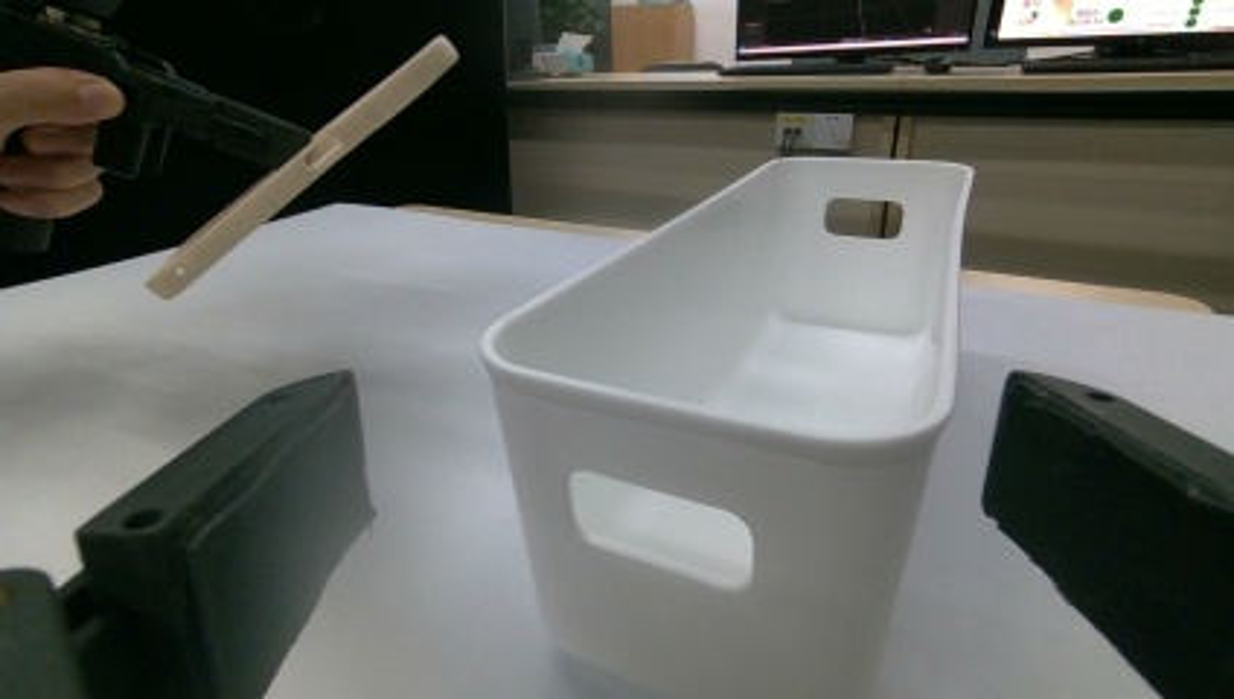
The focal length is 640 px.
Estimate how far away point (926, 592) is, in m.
0.203
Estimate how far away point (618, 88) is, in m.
1.298
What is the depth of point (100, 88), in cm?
26.7
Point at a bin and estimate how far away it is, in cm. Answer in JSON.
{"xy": [755, 394], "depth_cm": 30.9}
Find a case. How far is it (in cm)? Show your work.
Location: (301, 161)
Edge pixels: (151, 292), (453, 44)
Size in pixels = sqrt((453 - 151)**2 + (292 - 44)**2) = 391 px
Physical size ~ 16.8 cm
Depth = focal length * physical size / size in pixels = 640 * 16.8 / 391 = 27.5 cm
